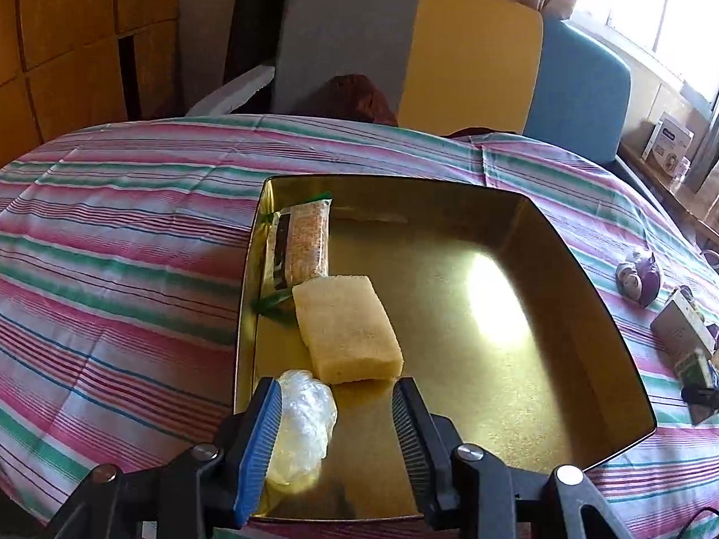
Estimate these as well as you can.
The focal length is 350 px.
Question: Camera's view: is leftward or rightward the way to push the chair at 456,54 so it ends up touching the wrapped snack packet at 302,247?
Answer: Leftward.

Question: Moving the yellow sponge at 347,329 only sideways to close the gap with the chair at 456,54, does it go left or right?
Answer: Right.

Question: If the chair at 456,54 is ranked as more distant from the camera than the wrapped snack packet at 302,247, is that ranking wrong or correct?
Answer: Correct.

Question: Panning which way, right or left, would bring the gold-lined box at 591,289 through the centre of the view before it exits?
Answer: Right.

